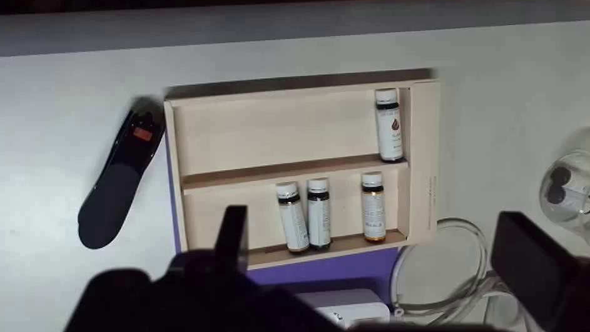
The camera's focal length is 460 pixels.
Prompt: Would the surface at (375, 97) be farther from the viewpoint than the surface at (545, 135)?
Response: no

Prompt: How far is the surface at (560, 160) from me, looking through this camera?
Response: 23.2 inches

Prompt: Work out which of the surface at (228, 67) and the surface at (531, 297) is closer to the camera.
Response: the surface at (531, 297)

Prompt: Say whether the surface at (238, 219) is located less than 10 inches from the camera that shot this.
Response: yes

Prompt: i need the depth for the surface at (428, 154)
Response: 20.0 inches

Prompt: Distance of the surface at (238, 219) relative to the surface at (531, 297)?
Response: 3.6 inches

